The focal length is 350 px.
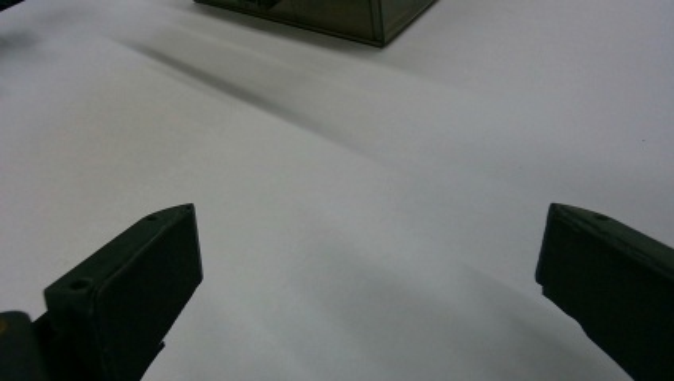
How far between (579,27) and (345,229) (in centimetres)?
18.2

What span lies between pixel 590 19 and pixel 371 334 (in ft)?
0.714

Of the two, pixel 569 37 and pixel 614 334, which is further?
pixel 569 37

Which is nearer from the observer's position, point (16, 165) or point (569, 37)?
point (569, 37)

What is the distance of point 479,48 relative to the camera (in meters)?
0.204

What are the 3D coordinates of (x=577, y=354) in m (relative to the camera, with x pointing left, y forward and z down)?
(-0.071, 0.101, 0.049)

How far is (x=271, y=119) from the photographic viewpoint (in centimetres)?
20.1

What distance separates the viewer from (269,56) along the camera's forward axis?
24.8cm

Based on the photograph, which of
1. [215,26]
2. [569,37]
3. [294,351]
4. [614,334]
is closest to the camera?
[614,334]

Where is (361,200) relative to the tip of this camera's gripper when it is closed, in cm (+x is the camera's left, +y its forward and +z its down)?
(-0.2, 4.0, -0.2)

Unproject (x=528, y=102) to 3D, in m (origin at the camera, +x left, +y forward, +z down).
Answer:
(-0.094, 0.169, -0.043)

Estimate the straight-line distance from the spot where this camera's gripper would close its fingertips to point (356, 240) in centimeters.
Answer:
3.1

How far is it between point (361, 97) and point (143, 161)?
13.2cm

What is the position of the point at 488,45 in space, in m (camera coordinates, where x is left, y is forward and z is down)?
(-0.090, 0.204, -0.086)

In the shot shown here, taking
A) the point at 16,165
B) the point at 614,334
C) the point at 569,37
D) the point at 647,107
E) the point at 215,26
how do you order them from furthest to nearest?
the point at 215,26 > the point at 16,165 > the point at 569,37 > the point at 647,107 > the point at 614,334

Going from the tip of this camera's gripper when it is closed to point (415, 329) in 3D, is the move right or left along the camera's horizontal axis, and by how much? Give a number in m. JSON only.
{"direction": "right", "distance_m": 0.018}

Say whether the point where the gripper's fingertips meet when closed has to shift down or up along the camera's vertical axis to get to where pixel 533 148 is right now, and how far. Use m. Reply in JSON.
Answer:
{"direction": "up", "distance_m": 0.025}

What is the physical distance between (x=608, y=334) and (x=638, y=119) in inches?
4.86

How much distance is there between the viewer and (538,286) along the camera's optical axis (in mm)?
115

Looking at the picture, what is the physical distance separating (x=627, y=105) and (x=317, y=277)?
0.517 feet

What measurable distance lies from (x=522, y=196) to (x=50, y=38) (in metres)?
0.471

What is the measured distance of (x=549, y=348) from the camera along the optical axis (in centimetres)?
10.3

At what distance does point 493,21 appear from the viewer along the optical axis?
0.716ft

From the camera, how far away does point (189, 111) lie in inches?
8.78

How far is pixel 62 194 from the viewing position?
0.197 m

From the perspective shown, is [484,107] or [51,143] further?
[51,143]

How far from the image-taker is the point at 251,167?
17.9 centimetres
